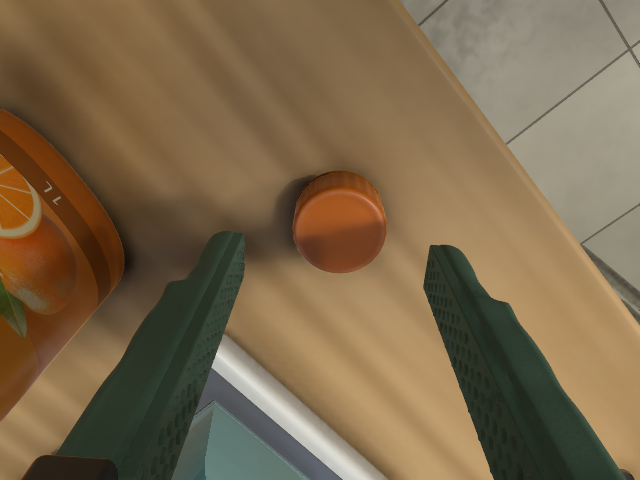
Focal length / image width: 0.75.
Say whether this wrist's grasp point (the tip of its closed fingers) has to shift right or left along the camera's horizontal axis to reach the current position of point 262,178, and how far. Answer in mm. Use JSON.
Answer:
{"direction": "left", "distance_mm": 31}

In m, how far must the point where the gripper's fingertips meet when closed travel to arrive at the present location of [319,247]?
0.032

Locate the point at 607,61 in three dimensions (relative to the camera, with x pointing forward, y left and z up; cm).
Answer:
(102.7, -61.2, 38.0)

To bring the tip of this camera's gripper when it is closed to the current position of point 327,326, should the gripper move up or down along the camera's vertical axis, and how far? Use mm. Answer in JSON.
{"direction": "down", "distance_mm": 36}

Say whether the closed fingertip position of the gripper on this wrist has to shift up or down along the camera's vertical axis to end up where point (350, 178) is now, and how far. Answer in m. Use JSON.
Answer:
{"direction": "up", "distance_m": 0.033}

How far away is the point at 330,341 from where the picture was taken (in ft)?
0.804

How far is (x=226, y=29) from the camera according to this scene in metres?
0.189

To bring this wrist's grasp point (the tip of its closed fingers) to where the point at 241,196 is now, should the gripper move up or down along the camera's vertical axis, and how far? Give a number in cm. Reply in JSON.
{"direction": "up", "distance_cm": 2.6}

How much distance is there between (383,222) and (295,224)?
3.5cm

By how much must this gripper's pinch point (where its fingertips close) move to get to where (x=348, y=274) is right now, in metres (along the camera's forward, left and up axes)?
(0.062, -0.008, -0.009)

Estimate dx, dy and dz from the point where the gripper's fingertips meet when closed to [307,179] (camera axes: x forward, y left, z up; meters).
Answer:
(0.044, 0.011, 0.034)

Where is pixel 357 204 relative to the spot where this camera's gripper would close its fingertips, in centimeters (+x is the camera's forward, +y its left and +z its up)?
(2.3, -1.0, 2.1)

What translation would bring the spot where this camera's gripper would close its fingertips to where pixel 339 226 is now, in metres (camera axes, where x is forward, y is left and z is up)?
(0.027, -0.003, 0.012)

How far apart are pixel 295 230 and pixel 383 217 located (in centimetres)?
3.6

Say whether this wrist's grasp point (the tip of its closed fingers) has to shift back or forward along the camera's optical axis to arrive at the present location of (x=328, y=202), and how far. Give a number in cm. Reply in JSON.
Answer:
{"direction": "forward", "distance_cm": 2.3}

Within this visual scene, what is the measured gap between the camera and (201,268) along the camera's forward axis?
0.137m

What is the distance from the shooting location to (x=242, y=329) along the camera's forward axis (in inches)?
9.58

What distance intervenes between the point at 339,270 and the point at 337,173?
0.137 ft

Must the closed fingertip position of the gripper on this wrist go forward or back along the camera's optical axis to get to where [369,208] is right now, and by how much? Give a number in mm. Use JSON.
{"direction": "forward", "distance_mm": 24}

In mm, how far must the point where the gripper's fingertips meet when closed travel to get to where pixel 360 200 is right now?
33
